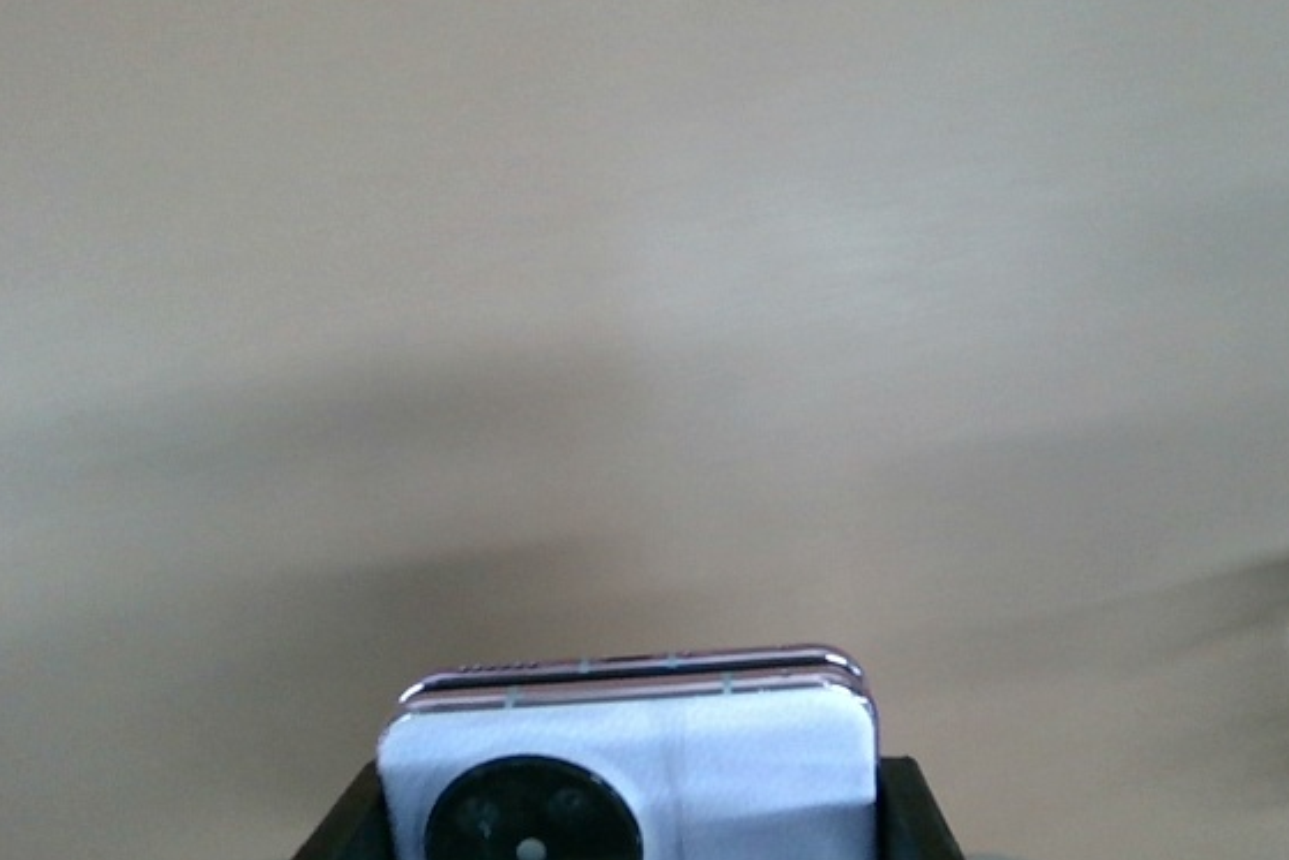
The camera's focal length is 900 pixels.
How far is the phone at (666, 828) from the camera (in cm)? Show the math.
True size ≈ 7.0 cm
Endpoints: (394, 832), (875, 825)
Apparent size = √((875 − 394)² + (832 − 825)²) = 481 px
Depth = focal length × true size / apparent size = 900 × 7.0 / 481 = 13.1 cm
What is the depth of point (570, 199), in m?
0.299
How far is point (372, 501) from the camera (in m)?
0.309
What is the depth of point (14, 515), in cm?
30.2
